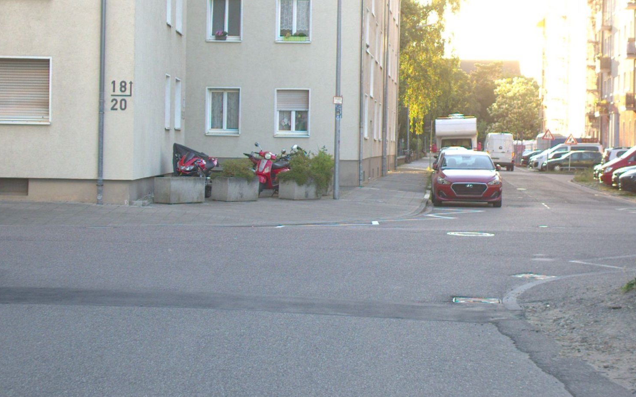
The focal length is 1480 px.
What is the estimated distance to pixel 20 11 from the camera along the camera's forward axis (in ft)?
106

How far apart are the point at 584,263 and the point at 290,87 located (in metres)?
29.3

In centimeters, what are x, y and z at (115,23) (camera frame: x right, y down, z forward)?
(-441, -381, 3220)

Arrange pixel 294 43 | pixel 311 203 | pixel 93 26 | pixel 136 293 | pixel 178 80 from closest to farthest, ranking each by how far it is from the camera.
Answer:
pixel 136 293, pixel 93 26, pixel 311 203, pixel 178 80, pixel 294 43

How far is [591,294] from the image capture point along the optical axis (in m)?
16.0

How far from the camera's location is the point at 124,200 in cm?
3251

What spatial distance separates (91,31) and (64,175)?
3.20m

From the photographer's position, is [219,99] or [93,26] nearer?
[93,26]

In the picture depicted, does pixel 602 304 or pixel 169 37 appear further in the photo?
pixel 169 37

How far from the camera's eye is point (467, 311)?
1458 cm

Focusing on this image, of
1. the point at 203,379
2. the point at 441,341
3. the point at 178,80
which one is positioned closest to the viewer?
the point at 203,379

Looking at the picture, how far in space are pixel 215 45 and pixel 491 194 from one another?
14256mm

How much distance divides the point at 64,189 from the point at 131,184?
4.93ft

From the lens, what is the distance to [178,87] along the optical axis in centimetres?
3968

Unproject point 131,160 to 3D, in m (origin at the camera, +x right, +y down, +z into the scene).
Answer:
(-4.08, -0.82, 32.36)

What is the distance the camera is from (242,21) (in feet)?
161

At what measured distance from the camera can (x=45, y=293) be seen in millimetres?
14634

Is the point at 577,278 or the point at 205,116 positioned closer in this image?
the point at 577,278

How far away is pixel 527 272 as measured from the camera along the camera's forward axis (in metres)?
18.7

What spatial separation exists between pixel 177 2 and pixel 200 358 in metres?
27.9

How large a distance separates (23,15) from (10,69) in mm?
1241

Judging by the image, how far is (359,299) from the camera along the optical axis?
1519cm

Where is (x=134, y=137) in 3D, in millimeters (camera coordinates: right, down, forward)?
(-4011, -1323, 32329)
